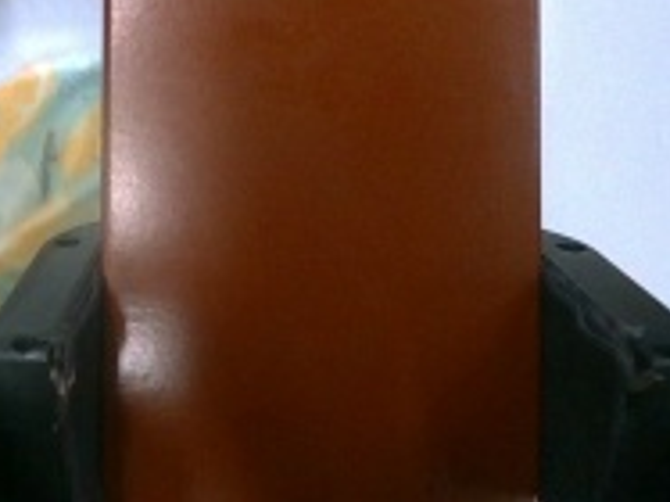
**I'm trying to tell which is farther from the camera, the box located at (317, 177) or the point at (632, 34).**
the point at (632, 34)

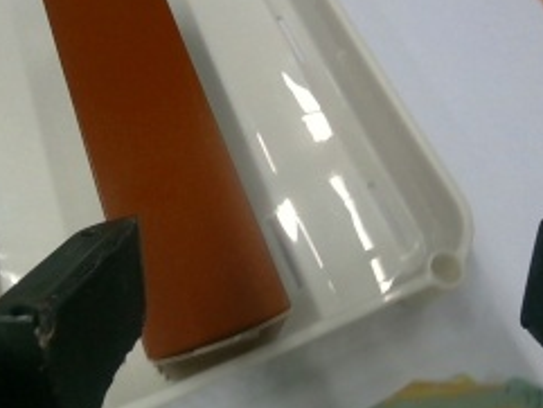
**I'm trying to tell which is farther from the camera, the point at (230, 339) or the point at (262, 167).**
the point at (262, 167)

